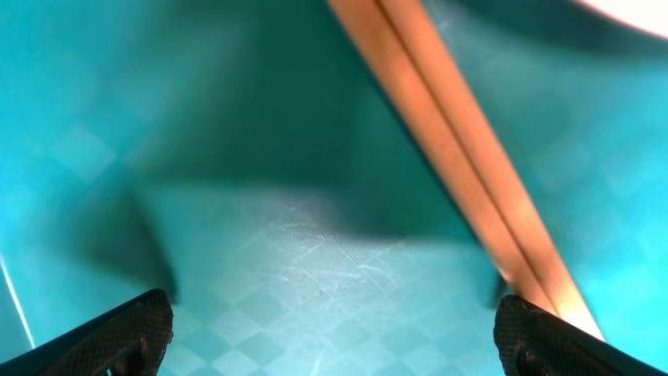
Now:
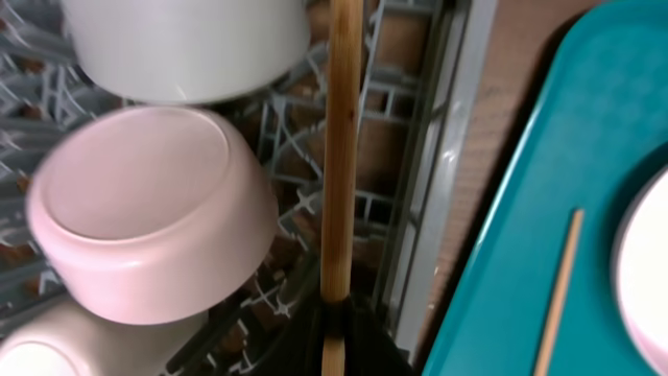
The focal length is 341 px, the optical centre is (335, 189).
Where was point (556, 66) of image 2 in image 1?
out of view
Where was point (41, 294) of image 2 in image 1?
out of view
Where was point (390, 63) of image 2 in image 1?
out of view
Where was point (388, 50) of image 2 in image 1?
out of view
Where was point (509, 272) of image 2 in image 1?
out of view
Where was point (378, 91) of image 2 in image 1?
out of view
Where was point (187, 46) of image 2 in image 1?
out of view
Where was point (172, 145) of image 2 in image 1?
out of view
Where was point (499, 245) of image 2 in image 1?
out of view
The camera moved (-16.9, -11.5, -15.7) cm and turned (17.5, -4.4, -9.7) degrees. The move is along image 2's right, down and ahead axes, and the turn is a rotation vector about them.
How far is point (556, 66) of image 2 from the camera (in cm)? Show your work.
Same point in image 1: out of view, so can't triangulate
Estimated depth ≈ 21.5 cm
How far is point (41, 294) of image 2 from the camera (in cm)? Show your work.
Same point in image 1: out of view, so can't triangulate
Estimated depth ≈ 27.3 cm
